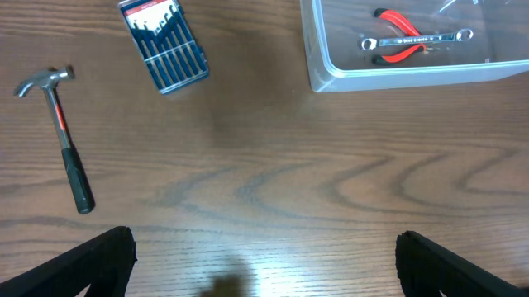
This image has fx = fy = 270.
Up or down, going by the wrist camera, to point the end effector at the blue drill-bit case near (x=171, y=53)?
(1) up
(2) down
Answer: (1) up
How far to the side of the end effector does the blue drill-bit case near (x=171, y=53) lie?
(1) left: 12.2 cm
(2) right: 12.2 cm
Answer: (1) left: 12.2 cm
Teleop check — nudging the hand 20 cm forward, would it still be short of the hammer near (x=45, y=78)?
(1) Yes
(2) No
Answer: (1) Yes
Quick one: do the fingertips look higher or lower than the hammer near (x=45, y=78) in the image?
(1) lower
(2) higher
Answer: (1) lower
